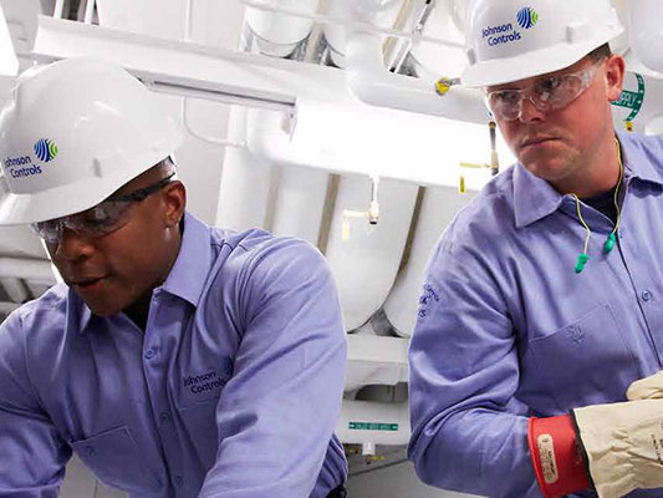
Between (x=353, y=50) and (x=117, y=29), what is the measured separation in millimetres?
615

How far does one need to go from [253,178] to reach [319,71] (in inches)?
22.9

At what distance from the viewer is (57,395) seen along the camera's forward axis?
50.8 inches

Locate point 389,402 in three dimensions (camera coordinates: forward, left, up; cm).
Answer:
(443, -33, -88)

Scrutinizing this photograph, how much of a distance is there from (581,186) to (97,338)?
85cm

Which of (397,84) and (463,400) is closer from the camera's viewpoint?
(463,400)

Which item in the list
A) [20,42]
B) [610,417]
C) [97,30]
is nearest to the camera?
[610,417]

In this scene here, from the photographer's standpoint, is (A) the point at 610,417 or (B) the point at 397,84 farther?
(B) the point at 397,84

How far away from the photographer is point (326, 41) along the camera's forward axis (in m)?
2.27

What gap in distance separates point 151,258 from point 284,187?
145 centimetres

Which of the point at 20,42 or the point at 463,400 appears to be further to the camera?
the point at 20,42

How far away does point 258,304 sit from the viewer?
3.86ft

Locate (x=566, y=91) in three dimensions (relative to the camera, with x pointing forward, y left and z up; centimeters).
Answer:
(121, -37, 25)

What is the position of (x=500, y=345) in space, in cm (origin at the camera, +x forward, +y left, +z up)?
(121, -26, -15)

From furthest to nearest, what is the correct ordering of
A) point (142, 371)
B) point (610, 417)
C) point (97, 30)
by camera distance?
point (97, 30)
point (142, 371)
point (610, 417)

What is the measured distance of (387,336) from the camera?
3553 millimetres

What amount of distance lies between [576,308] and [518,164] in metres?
0.30

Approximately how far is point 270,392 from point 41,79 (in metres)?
0.60

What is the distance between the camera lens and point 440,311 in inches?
48.9

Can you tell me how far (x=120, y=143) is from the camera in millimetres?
1187

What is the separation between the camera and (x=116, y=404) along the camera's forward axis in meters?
1.26

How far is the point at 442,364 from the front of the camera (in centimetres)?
122

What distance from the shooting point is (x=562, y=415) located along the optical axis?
1117mm
